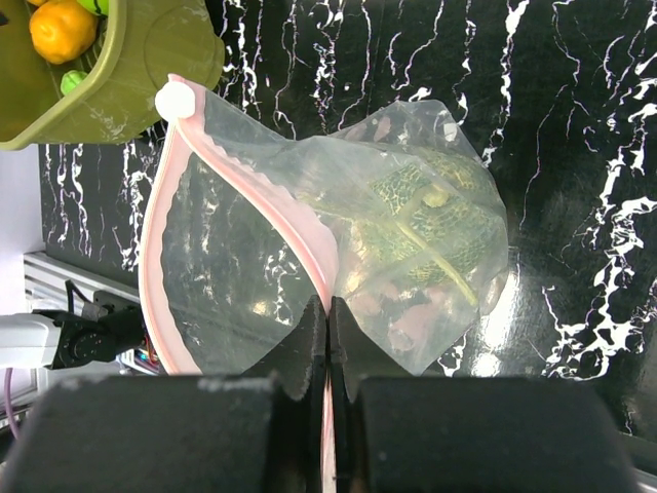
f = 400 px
<question>Find the distance between point (276, 60) and the camera.
A: 26.1 cm B: 46.2 cm</question>
<answer>B</answer>
<question>What's the camera depth reading for point (232, 54)?
A: 87.8 cm B: 48.6 cm</question>
<answer>B</answer>
<question>Distance, point (628, 222) to point (259, 119)?
A: 77.3 cm B: 39.6 cm</question>
<answer>B</answer>
<question>So how far away from us is point (72, 236) in this picture?
A: 21.3 cm B: 121.3 cm C: 68.0 cm D: 38.1 cm</question>
<answer>C</answer>
<question>Is the gap between the camera and point (635, 204) smaller than 20 cm?
A: No B: Yes</question>
<answer>A</answer>
<question>I'm checking: point (628, 222) further than 20 cm from the camera?
A: Yes B: No</question>
<answer>A</answer>
<question>I'm wondering how far point (436, 64) is from point (232, 54).
A: 51.8 cm B: 25.0 cm C: 12.0 cm D: 5.8 cm</question>
<answer>B</answer>
